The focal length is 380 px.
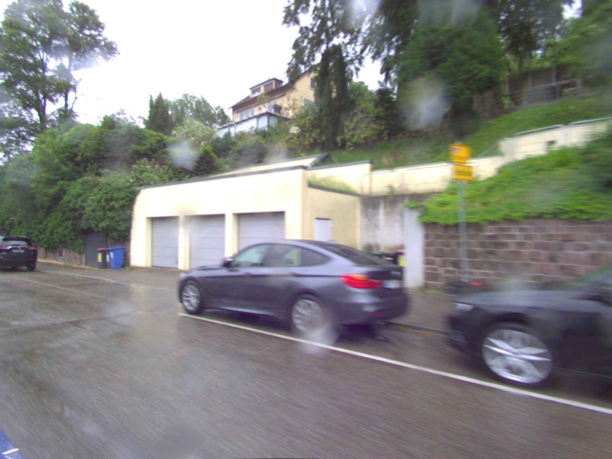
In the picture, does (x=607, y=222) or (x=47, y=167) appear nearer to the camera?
(x=607, y=222)

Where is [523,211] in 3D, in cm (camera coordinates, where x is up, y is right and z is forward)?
(39, 476, 870)

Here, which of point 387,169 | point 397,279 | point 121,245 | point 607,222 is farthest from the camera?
point 121,245

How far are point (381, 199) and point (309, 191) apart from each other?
3605 mm

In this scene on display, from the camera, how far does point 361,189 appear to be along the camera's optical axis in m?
16.7

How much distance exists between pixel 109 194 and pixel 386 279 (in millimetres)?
16393

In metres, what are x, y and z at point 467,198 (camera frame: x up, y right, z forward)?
(0.83, 4.46, 10.89)

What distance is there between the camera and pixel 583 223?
815 centimetres

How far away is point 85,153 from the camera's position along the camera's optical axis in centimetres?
2020

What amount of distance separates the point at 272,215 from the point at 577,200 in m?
8.60

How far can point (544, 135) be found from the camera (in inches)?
497

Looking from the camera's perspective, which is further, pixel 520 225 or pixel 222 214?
pixel 222 214

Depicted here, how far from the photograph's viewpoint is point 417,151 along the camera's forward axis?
16810mm

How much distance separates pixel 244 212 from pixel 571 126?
35.0 ft

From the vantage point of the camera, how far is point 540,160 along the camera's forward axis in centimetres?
1045

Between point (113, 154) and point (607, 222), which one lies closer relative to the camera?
point (607, 222)

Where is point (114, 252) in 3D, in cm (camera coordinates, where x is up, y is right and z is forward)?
(-109, -926, 1790)

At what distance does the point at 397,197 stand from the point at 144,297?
1229 cm

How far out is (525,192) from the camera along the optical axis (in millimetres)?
9297

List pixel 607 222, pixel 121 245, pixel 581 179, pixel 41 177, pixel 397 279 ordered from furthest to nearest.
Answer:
pixel 41 177, pixel 121 245, pixel 581 179, pixel 607 222, pixel 397 279

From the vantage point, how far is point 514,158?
11399mm

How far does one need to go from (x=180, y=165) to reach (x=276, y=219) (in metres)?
8.81

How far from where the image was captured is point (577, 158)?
9.93m
